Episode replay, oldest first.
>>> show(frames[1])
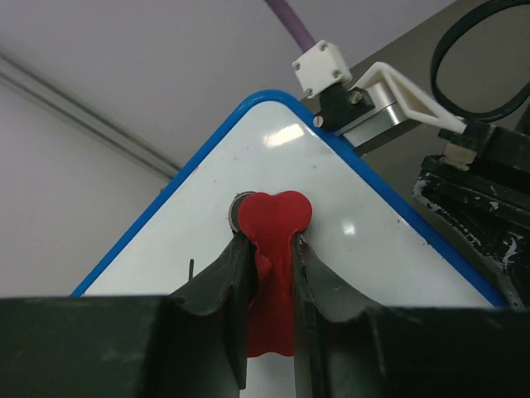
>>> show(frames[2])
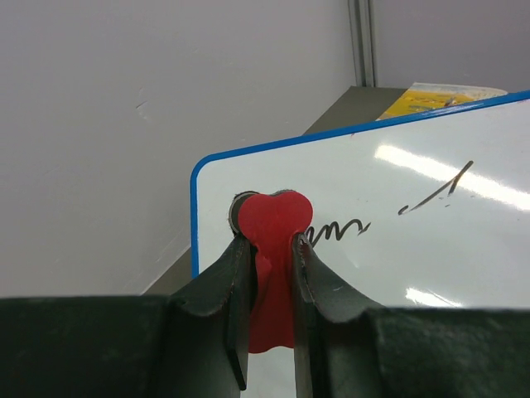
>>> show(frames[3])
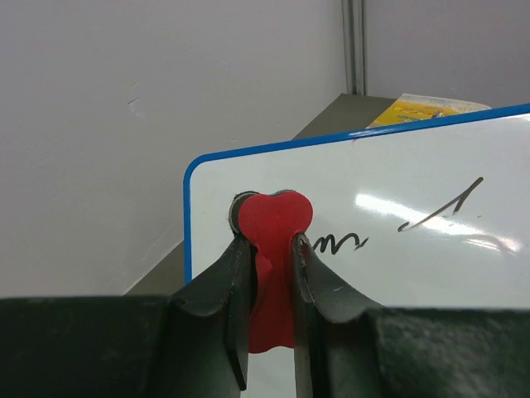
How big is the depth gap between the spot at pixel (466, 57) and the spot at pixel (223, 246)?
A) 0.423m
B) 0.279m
B) 0.279m
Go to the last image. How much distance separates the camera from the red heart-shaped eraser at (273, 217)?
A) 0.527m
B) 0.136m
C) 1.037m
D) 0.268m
B) 0.136m
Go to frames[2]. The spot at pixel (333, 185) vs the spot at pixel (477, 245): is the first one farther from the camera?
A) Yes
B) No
A) Yes
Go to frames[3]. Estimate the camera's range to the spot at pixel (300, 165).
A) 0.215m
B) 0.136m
A) 0.215m
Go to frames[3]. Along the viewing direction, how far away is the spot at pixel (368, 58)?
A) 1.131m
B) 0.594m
B) 0.594m
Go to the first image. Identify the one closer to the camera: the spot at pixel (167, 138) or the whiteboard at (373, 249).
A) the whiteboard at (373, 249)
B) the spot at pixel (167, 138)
A) the whiteboard at (373, 249)
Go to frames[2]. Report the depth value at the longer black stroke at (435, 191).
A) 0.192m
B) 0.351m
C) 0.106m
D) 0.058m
A) 0.192m
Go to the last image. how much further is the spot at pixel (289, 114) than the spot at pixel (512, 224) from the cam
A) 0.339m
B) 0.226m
A) 0.339m
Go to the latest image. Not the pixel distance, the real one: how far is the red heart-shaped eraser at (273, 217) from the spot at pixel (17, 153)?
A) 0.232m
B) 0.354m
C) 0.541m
A) 0.232m
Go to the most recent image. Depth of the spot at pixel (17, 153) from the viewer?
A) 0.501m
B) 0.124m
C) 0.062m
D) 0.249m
D) 0.249m
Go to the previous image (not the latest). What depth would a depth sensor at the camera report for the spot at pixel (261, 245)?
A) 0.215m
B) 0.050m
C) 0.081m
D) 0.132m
D) 0.132m
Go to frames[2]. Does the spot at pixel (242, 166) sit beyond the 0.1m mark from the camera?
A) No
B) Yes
B) Yes
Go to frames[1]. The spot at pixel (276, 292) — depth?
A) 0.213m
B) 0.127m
B) 0.127m
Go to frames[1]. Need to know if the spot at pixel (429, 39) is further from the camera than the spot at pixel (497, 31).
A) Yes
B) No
A) Yes
